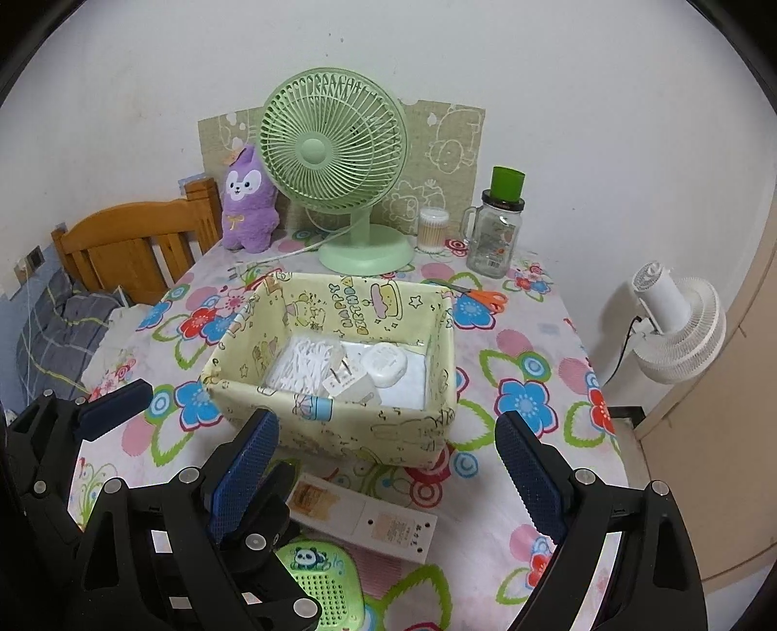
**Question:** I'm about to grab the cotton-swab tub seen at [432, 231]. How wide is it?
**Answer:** 0.054 m

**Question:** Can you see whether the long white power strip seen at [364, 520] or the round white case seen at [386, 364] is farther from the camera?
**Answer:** The round white case

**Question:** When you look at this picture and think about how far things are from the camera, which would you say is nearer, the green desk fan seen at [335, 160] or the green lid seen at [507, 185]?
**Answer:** The green desk fan

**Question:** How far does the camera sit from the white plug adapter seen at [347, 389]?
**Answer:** 0.258 m

